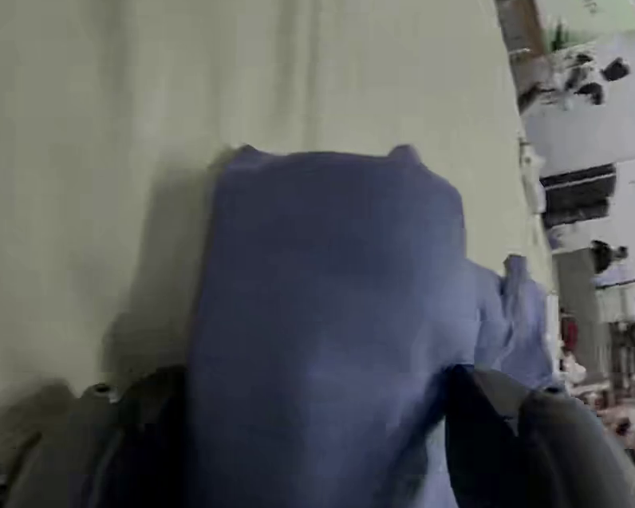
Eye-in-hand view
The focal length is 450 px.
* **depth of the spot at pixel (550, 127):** 15 feet
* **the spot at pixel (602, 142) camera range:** 14 feet
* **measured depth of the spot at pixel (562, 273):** 11 feet
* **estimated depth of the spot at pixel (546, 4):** 14 feet
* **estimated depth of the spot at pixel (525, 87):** 13 feet
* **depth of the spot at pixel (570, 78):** 11 feet
